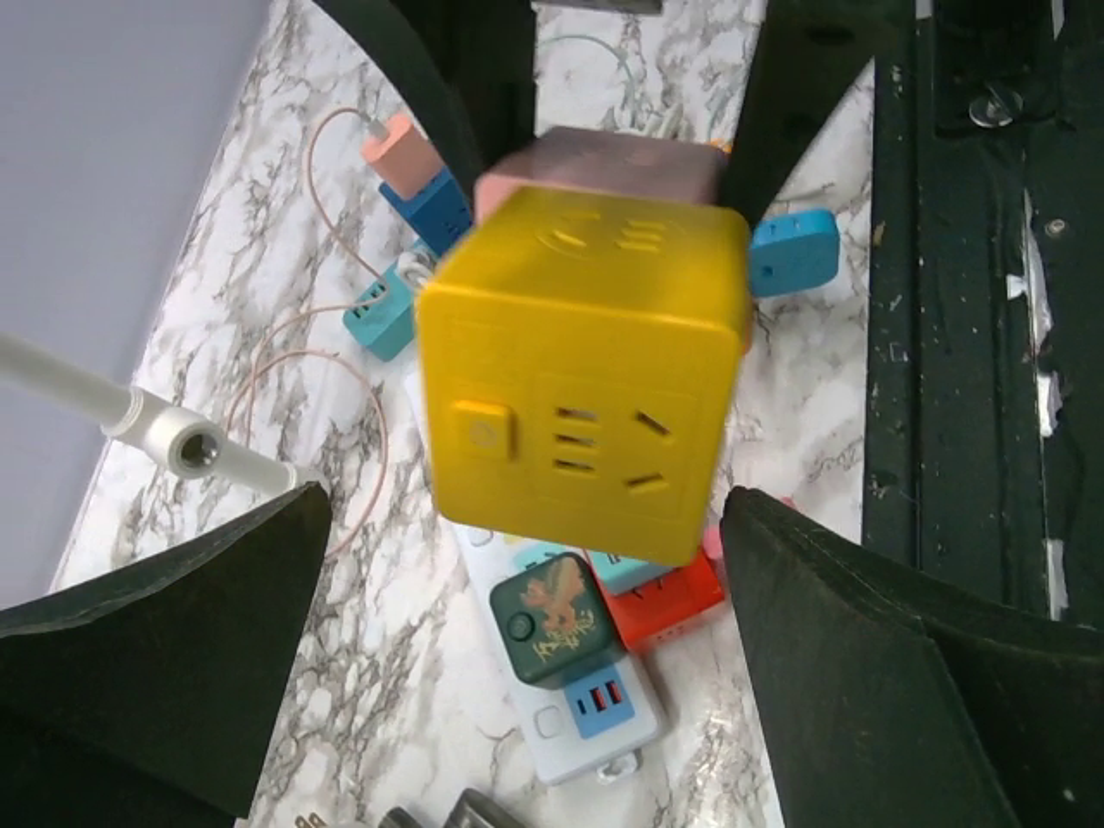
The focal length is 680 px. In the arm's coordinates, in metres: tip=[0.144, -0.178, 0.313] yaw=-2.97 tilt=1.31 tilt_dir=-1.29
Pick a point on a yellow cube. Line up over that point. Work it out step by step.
Yellow cube: at (583, 323)
Going straight down, the gripper lands at: (527, 507)
Gap right in the picture ≈ 0.028 m
Gap up in the picture ≈ 0.019 m
Picture right, in the arm's axes = (cos(yaw), sin(yaw)) = (cos(-2.97), sin(-2.97)) = (-0.985, -0.171)
Picture up, in the arm's axes = (-sin(yaw), cos(yaw)) = (0.171, -0.985)
Move = gap right × picture right + gap up × picture up = 0.028 × (-0.985, -0.171) + 0.019 × (0.171, -0.985) = (-0.024, -0.024) m
Goal = tip + move = (0.144, -0.178) + (-0.024, -0.024) = (0.120, -0.202) m
Length of the move = √((-0.024)² + (-0.024)²) = 0.034 m
Lined up to begin with (within 0.02 m)? 0.034 ≥ 0.02, so no
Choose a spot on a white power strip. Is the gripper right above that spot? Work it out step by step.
White power strip: at (564, 754)
Going straight down, the gripper lands at: (527, 507)
Gap right in the picture ≈ -0.100 m, ignoring height (the point only appears right of the landing spot because of the viewpoint)
Gap up in the picture ≈ -0.063 m
Picture right, in the arm's axes = (cos(yaw), sin(yaw)) = (cos(-2.97), sin(-2.97)) = (-0.985, -0.171)
Picture up, in the arm's axes = (-sin(yaw), cos(yaw)) = (0.171, -0.985)
Move = gap right × picture right + gap up × picture up = -0.100 × (-0.985, -0.171) + (-0.063) × (0.171, -0.985) = (0.088, 0.079) m
Goal = tip + move = (0.144, -0.178) + (0.088, 0.079) = (0.232, -0.099) m
Length of the move = √(0.088² + 0.079²) = 0.118 m
Lined up (within 0.02 m)? 0.118 ≥ 0.02, so no
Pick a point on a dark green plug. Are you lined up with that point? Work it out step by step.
Dark green plug: at (558, 630)
Going straight down, the gripper lands at: (527, 507)
Gap right in the picture ≈ -0.080 m, ignoring height (the point only appears right of the landing spot because of the viewpoint)
Gap up in the picture ≈ -0.001 m
Picture right, in the arm's axes = (cos(yaw), sin(yaw)) = (cos(-2.97), sin(-2.97)) = (-0.985, -0.171)
Picture up, in the arm's axes = (-sin(yaw), cos(yaw)) = (0.171, -0.985)
Move = gap right × picture right + gap up × picture up = -0.080 × (-0.985, -0.171) + (-0.001) × (0.171, -0.985) = (0.079, 0.015) m
Goal = tip + move = (0.144, -0.178) + (0.079, 0.015) = (0.223, -0.163) m
Length of the move = √(0.079² + 0.015²) = 0.080 m
Lined up (within 0.02 m)? 0.080 ≥ 0.02, so no
